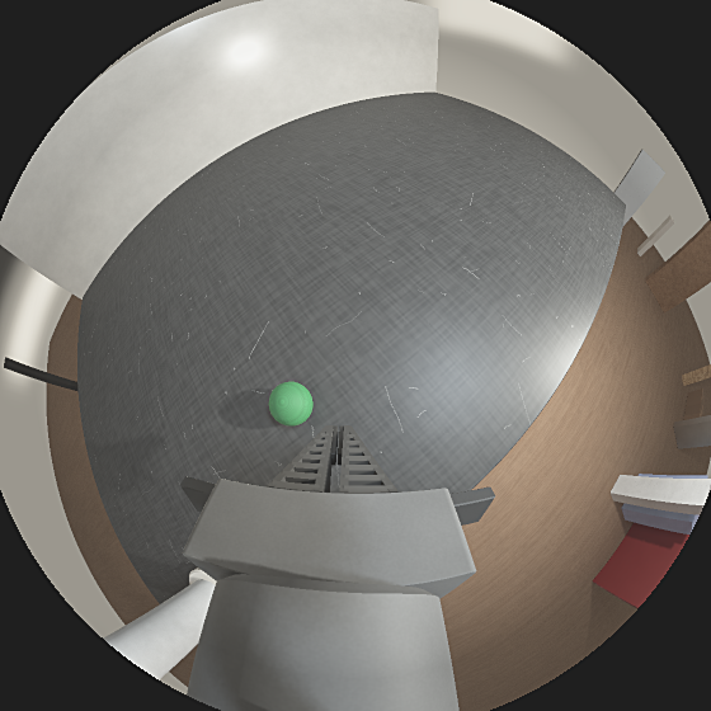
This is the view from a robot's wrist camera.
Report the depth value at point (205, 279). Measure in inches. Approximately 12.0 inches.
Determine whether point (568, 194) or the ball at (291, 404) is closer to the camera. The ball at (291, 404).
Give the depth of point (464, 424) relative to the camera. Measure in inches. Approximately 8.4 inches.
